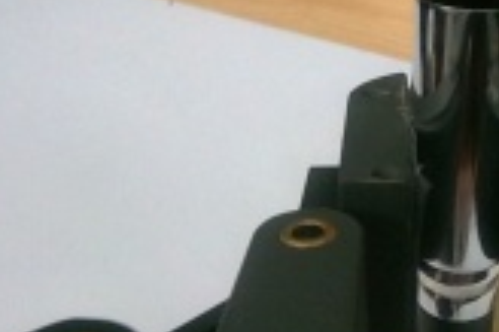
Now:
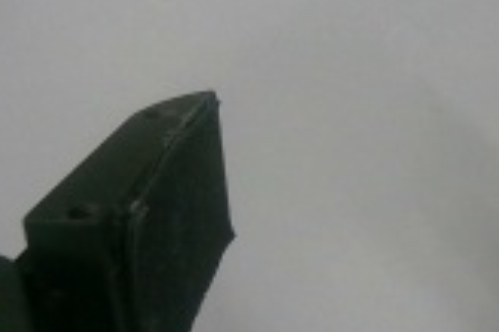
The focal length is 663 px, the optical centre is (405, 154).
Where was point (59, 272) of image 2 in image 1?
on the gripper
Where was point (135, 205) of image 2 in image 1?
on the gripper
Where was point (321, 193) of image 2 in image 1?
out of view
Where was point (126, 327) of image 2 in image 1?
on the gripper
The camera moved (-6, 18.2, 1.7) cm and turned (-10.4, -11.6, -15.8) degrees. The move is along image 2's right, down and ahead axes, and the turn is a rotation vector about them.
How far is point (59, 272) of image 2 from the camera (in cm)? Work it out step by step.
Match in image 1: it moves with the camera, so can't triangulate
Depth ≈ 7.2 cm
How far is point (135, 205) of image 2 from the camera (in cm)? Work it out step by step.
Match in image 1: it moves with the camera, so can't triangulate
Depth ≈ 7.4 cm
